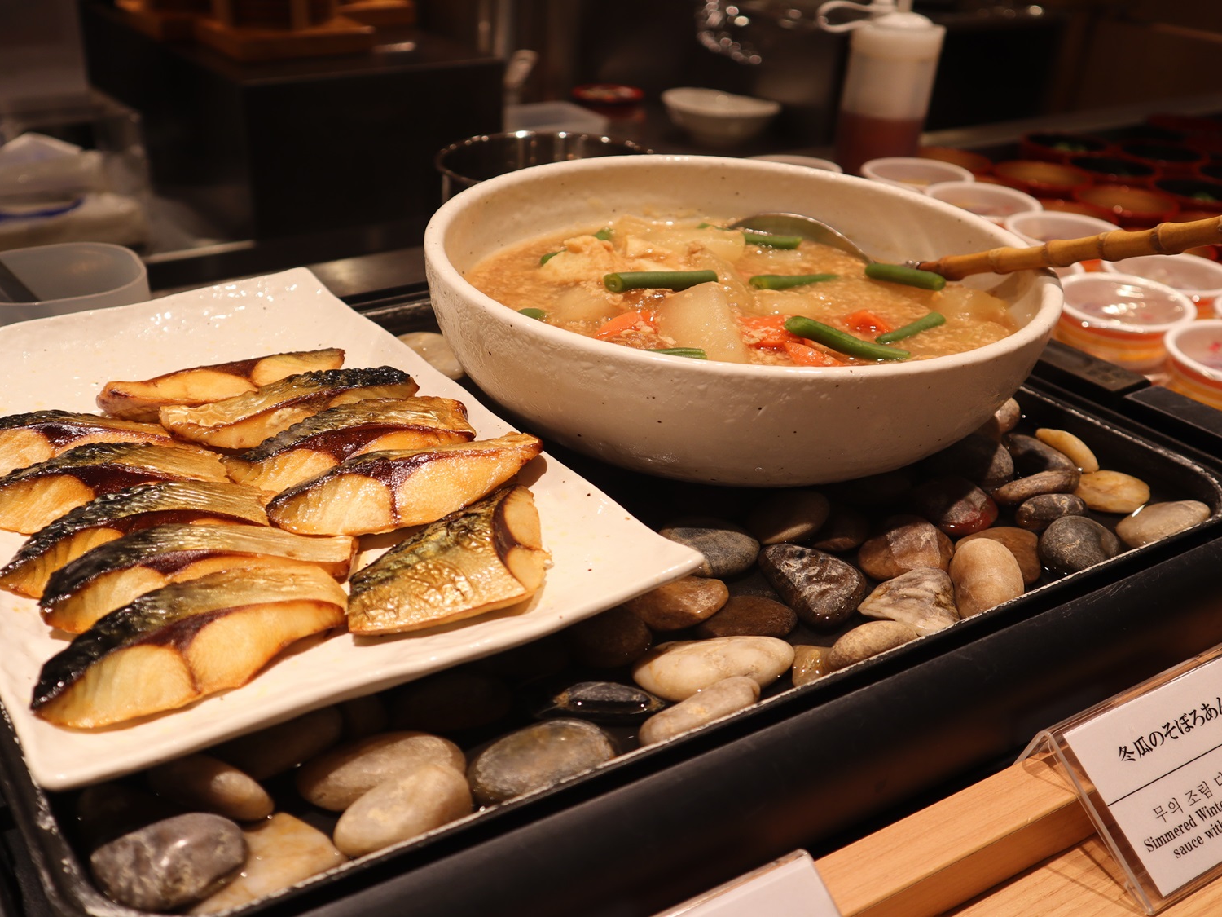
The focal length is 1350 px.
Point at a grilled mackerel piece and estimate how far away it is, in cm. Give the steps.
Pixel: (176, 565)
Edge pixels: (46, 591), (352, 539)
Apparent size = sqrt((352 - 46)^2 + (591 - 539)^2) = 310 px
True size: about 12.4 cm
Distance from the camera = focal length * true size / apparent size = 1350 * 12.4 / 310 = 54.0 cm
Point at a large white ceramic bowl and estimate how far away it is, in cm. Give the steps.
Pixel: (707, 390)
Edge pixels: (433, 293), (1030, 366)
Apparent size = sqrt((1030 - 433)^2 + (366 - 293)^2) = 601 px
True size: about 28.0 cm
Distance from the camera = focal length * true size / apparent size = 1350 * 28.0 / 601 = 62.9 cm
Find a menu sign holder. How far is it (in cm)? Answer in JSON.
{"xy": [1184, 773], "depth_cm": 57.2}
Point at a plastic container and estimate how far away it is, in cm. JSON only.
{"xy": [60, 283], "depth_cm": 82.8}
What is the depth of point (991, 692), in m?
0.561
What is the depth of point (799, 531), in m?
0.645
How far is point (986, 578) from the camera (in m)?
0.614
